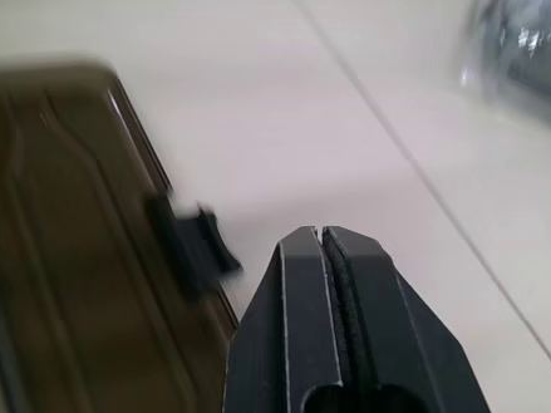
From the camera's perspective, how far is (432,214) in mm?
284

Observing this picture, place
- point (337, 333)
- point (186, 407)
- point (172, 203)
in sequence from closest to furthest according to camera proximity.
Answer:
point (337, 333) → point (186, 407) → point (172, 203)

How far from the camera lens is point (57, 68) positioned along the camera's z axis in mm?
237

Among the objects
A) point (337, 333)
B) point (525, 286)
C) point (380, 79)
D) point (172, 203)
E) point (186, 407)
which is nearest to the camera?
point (337, 333)

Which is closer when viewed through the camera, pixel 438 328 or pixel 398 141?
pixel 438 328

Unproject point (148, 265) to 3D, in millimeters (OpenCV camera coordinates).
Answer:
(-50, 23, 195)

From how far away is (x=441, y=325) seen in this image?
68 mm

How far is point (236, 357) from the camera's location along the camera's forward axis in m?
0.065

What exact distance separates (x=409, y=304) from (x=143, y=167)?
0.172 meters

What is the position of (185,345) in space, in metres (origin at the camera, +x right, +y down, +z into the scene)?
(-0.033, 0.051, 0.181)

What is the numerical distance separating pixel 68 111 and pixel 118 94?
26 mm

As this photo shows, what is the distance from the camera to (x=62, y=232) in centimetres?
18.9

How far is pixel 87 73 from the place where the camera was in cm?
24.0

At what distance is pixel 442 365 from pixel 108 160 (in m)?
0.185

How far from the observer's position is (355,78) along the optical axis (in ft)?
1.118

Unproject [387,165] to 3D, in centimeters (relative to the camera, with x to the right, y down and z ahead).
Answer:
(6.6, -2.4, 29.7)

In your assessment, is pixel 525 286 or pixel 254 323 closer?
pixel 254 323

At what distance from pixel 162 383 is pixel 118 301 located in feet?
0.113

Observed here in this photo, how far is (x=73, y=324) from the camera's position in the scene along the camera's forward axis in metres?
0.171

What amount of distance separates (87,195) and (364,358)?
6.62 inches

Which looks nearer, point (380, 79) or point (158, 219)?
point (158, 219)

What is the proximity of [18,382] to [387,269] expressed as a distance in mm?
135

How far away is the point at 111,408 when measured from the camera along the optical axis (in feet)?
0.524
